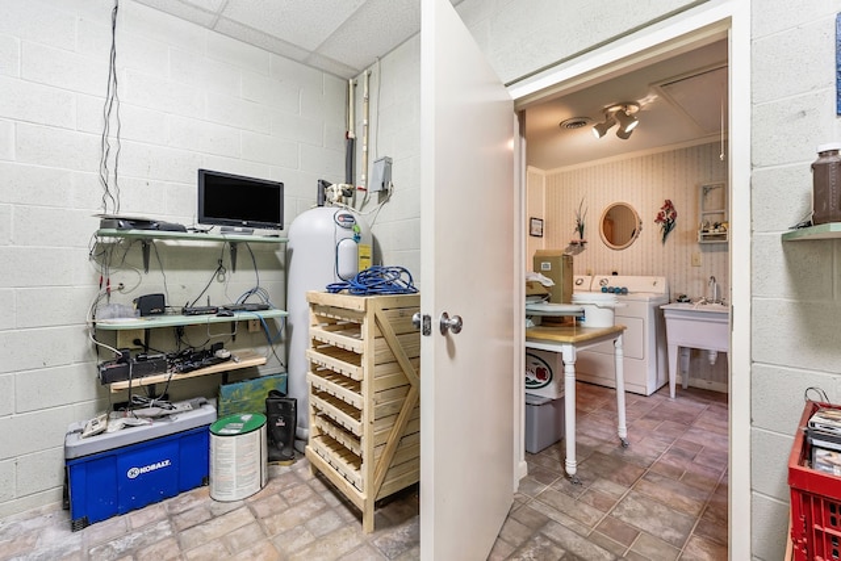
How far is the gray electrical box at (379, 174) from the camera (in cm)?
255.9
